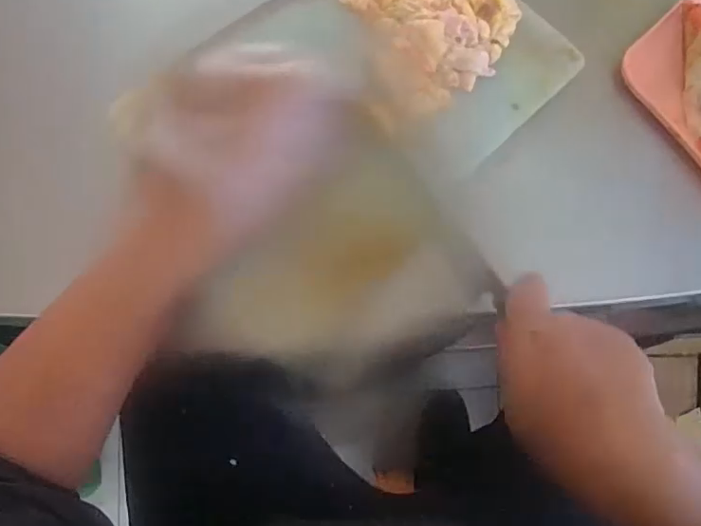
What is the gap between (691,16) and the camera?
1.600 ft

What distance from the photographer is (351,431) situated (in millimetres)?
1142

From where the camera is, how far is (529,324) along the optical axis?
327mm

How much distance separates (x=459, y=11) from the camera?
0.443m

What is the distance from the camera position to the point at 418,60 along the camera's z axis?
43.4 centimetres

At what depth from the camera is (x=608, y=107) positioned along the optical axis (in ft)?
1.552

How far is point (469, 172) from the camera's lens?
17.66 inches

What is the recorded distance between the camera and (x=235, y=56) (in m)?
0.433

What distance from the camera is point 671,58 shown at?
475mm
